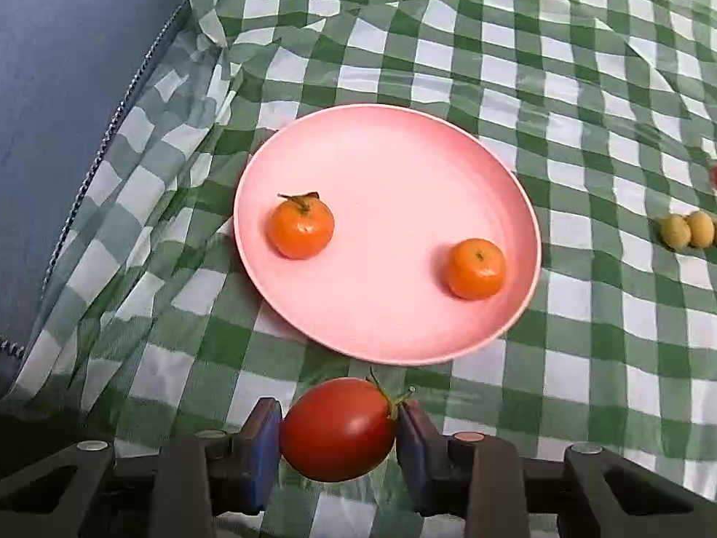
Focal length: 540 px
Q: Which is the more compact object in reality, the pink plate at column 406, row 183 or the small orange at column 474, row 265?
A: The small orange
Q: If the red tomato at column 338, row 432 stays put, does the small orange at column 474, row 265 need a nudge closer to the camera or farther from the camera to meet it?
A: Closer
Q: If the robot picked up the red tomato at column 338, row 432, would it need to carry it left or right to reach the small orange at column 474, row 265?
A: Right
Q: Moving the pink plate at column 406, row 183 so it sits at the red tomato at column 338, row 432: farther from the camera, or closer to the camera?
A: Closer
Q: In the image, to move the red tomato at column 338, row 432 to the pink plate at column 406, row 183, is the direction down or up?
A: Up
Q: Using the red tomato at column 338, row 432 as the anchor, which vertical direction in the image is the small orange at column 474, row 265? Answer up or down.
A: Up
